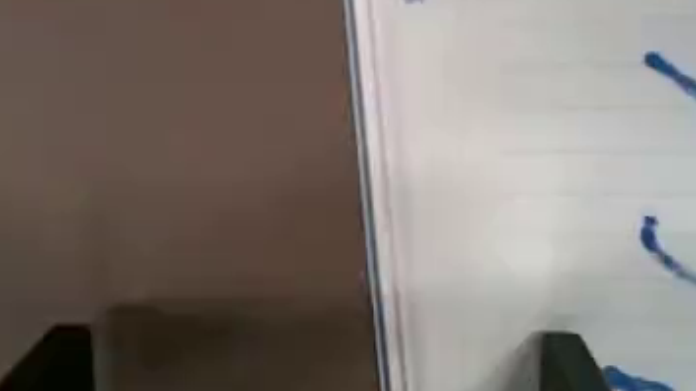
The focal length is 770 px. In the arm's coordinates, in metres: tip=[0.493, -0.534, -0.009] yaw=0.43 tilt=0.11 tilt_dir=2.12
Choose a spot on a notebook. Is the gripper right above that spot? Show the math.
Notebook: at (673, 4)
Where the gripper would land: (320, 340)
Offset right in the picture ≈ 0.065 m
Offset up in the picture ≈ 0.067 m
Picture right, in the arm's axes = (cos(yaw), sin(yaw)) = (cos(0.43), sin(0.43)) = (0.909, 0.417)
Picture up, in the arm's axes = (-sin(yaw), cos(yaw)) = (-0.417, 0.909)
Move = offset right × picture right + offset up × picture up = 0.065 × (0.909, 0.417) + 0.067 × (-0.417, 0.909) = (0.031, 0.088) m
New position = tip + move = (0.493, -0.534) + (0.031, 0.088) = (0.524, -0.446) m
Distance to move = √(0.031² + 0.088²) = 0.093 m
Lined up (within 0.02 m)? 0.093 ≥ 0.02, so no
